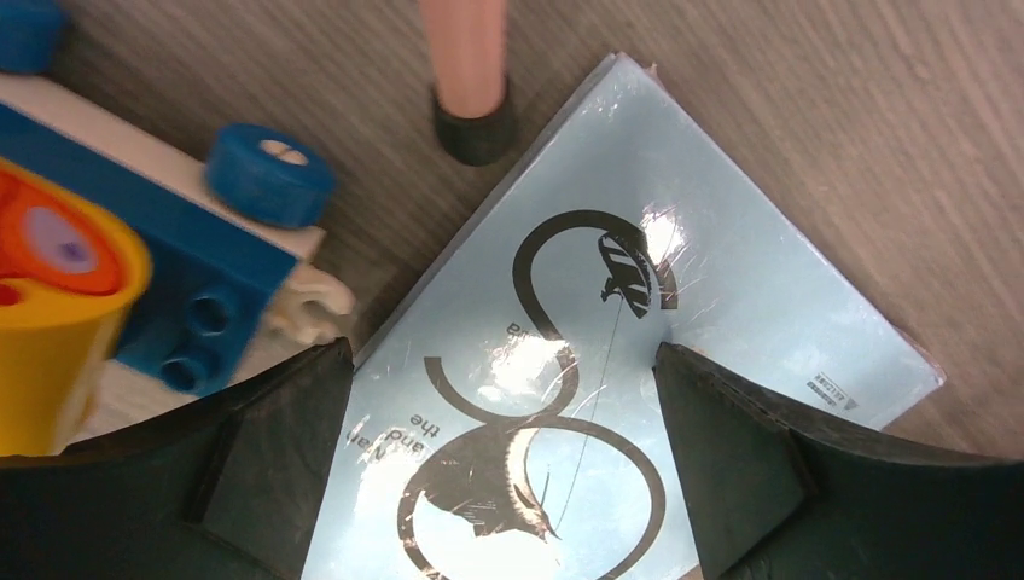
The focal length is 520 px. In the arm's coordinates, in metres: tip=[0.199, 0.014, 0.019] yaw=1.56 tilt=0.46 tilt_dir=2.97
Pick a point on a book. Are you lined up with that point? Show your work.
Book: at (580, 399)
Going straight down, the gripper lands at: (500, 354)
Offset right in the picture ~ 0.023 m
Offset up in the picture ~ -0.017 m
Picture right, in the arm's axes = (cos(yaw), sin(yaw)) = (cos(1.56), sin(1.56)) = (0.011, 1.000)
Picture up, in the arm's axes = (-sin(yaw), cos(yaw)) = (-1.000, 0.011)
Move = offset right * picture right + offset up * picture up = 0.023 * (0.011, 1.000) + (-0.017) * (-1.000, 0.011) = (0.017, 0.023) m
New position = tip + move = (0.199, 0.014) + (0.017, 0.023) = (0.216, 0.037) m
Distance to move = sqrt(0.017**2 + 0.023**2) = 0.029 m
Lined up (within 0.02 m)? 0.029 >= 0.02, so no
